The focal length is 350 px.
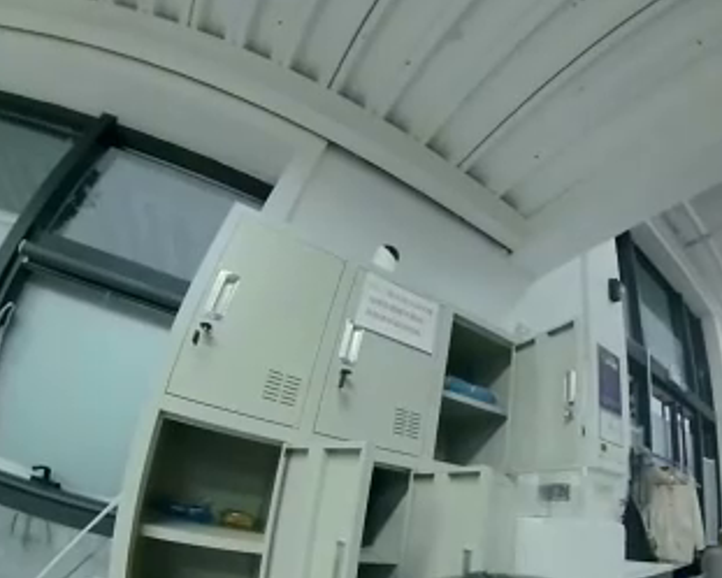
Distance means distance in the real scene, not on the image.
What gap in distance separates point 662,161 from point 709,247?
414.0 centimetres

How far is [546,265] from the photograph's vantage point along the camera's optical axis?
1.833 metres

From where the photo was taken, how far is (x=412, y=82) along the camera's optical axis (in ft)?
5.249

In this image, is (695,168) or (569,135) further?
(569,135)

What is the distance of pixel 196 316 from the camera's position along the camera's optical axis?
73.6 cm

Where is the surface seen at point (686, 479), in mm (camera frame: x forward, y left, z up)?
(1627, -2427, -1333)

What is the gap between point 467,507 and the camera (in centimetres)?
52.3

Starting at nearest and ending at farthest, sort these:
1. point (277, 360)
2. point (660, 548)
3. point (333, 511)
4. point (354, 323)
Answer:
point (333, 511) < point (277, 360) < point (354, 323) < point (660, 548)

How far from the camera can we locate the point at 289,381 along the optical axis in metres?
0.737

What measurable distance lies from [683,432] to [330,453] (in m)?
4.319

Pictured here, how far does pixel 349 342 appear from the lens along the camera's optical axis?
825 millimetres

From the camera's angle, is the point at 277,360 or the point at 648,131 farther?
the point at 648,131

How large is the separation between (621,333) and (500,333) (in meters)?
1.898

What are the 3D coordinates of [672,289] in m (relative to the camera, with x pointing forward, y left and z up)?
(3.920, -4.391, 0.320)

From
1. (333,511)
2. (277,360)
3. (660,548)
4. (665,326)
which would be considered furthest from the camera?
(665,326)

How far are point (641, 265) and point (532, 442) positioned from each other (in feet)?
14.236

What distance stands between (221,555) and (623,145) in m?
2.207

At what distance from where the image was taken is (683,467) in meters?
2.350

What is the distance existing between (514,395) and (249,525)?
83.6 cm

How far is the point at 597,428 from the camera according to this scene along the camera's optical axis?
1630 mm

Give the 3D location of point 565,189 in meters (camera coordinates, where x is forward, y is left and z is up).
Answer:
(1.705, -1.021, 0.591)

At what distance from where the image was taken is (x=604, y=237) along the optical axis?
60.27 inches
